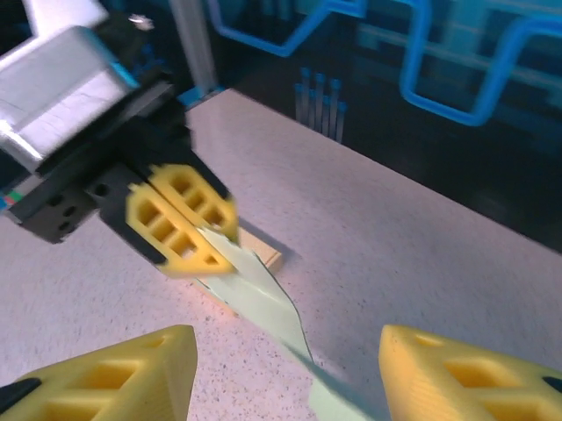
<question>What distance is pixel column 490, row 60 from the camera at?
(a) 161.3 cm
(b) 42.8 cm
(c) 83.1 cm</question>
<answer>b</answer>
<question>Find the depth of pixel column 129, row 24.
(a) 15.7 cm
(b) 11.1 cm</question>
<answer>b</answer>
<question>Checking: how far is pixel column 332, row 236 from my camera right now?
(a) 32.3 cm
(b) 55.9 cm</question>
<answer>b</answer>
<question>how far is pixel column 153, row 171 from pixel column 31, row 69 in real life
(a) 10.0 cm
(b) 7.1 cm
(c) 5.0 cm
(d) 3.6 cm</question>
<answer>b</answer>
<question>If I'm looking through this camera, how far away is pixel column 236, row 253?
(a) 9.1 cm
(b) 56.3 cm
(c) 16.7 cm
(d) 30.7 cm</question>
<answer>c</answer>
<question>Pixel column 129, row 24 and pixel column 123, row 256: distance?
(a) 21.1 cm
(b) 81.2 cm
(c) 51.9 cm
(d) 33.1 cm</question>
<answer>c</answer>
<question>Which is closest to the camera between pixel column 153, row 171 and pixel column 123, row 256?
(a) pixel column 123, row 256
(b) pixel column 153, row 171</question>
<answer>b</answer>
